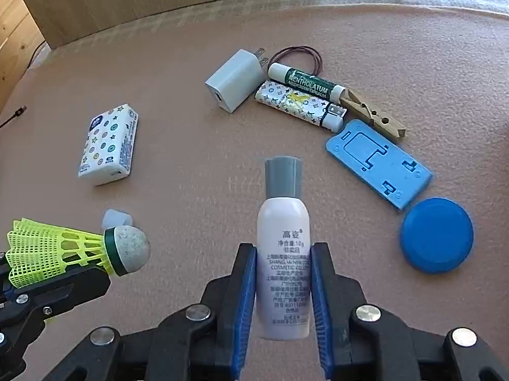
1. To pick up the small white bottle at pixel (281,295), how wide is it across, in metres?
Close to 0.020 m.
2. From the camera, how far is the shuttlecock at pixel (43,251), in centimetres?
Estimated at 12.8 cm.
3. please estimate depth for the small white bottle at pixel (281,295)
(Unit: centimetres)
About 11.1 cm.
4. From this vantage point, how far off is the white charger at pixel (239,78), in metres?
It's about 0.263 m away.
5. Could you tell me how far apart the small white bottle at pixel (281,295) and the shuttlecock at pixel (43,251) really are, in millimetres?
Approximately 127 mm.
